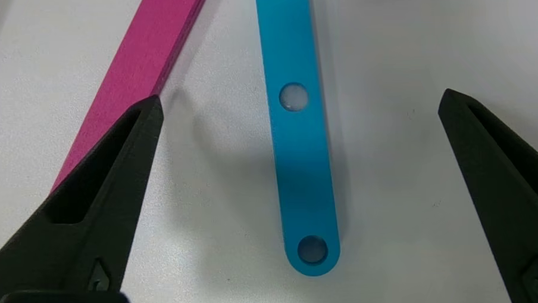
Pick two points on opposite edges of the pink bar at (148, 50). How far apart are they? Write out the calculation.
Real size: about 1.9 cm
Edges: (123, 38), (174, 63)
Size in pixels = sqrt((174 - 123)^2 + (63 - 38)^2) = 57 px
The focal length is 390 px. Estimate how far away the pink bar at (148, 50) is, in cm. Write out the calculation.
Depth = focal length * real size / size in pixels = 390 * 1.9 / 57 = 13.0 cm
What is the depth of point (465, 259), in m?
0.128
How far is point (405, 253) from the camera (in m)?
0.129
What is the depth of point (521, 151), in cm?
9.5
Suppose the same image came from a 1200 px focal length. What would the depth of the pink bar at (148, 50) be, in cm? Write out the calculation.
Depth = focal length * real size / size in pixels = 1200 * 1.9 / 57 = 40.0 cm
